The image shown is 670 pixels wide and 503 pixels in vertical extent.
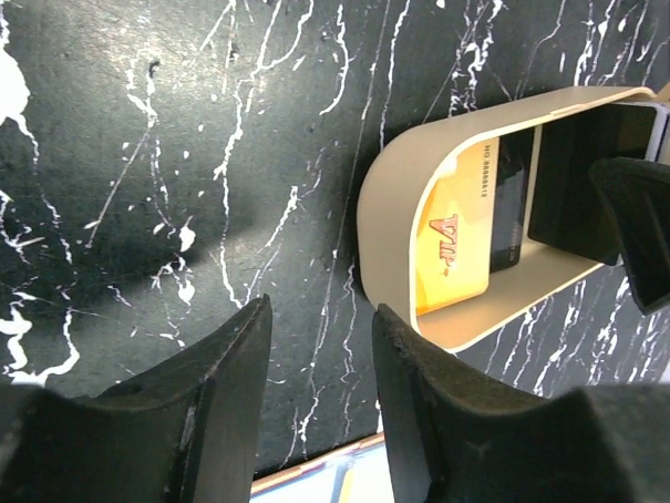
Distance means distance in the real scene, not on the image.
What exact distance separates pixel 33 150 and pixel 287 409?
15.9 cm

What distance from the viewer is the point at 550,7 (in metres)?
0.228

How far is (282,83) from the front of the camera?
0.161 meters

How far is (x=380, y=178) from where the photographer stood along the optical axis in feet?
0.585

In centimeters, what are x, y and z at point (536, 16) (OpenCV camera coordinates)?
(10.4, -12.1, 22.4)

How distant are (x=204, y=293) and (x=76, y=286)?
4.5 cm

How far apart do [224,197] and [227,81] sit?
41 mm

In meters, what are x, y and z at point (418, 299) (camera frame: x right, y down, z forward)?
(0.041, 0.024, 0.215)

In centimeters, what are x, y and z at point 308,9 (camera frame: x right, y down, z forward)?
(-1.0, -8.8, 15.7)

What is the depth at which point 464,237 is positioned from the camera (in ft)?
0.698

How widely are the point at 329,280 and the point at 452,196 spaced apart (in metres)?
0.069

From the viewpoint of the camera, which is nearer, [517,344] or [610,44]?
[610,44]

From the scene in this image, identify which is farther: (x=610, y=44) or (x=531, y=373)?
(x=531, y=373)

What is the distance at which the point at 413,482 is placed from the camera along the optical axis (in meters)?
0.082

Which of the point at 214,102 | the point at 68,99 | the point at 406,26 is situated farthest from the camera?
the point at 406,26

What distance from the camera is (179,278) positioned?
16.4 centimetres

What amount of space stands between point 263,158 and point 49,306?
9.0 centimetres

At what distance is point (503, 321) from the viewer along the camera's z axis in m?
0.221

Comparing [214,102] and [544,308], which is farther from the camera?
[544,308]

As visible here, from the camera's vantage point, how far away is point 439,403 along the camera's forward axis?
0.065 meters

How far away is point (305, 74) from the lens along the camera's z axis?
6.49 inches

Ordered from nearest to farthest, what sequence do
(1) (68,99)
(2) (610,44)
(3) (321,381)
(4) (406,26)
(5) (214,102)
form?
(1) (68,99), (5) (214,102), (4) (406,26), (3) (321,381), (2) (610,44)

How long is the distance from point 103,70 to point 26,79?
0.067 feet
